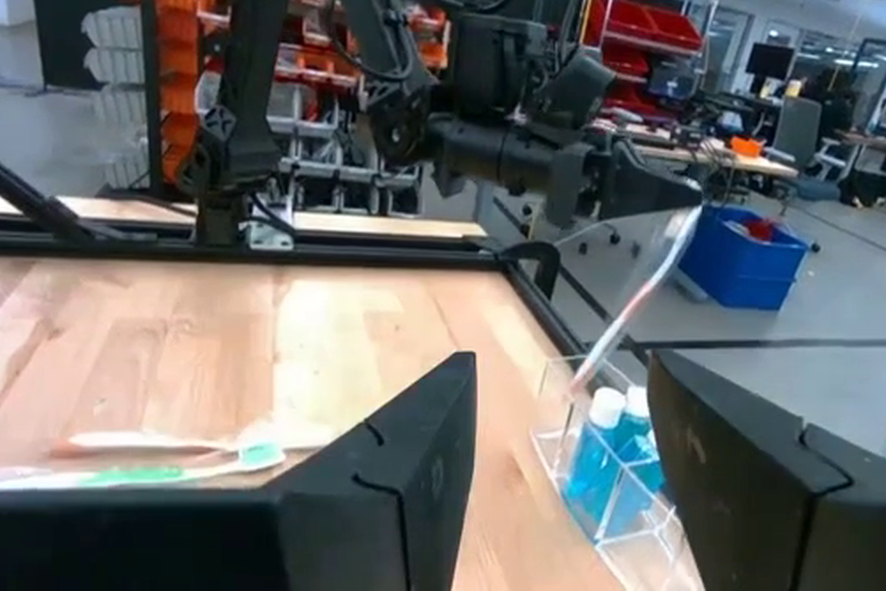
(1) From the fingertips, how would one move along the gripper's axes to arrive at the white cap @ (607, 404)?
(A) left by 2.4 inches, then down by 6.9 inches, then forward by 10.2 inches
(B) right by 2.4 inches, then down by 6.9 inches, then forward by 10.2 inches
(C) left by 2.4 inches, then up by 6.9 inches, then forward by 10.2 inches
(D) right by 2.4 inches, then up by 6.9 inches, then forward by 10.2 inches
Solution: B
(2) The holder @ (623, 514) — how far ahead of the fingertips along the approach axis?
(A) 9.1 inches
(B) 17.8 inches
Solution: A
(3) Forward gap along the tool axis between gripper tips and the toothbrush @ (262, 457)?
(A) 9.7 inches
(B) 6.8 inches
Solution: A
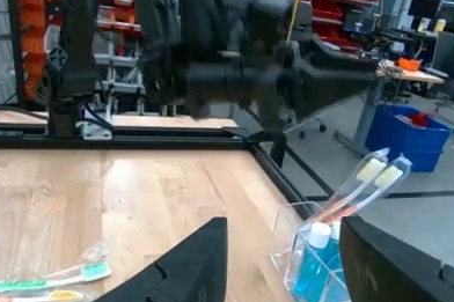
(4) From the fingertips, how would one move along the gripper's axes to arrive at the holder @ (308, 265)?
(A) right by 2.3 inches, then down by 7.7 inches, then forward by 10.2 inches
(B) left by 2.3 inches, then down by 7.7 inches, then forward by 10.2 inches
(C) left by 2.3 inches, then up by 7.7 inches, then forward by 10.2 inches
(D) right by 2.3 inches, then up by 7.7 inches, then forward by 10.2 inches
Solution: A
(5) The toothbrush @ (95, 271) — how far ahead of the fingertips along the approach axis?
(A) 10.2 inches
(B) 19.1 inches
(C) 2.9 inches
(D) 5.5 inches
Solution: A
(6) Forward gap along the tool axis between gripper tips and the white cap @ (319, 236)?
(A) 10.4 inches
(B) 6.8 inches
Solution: A
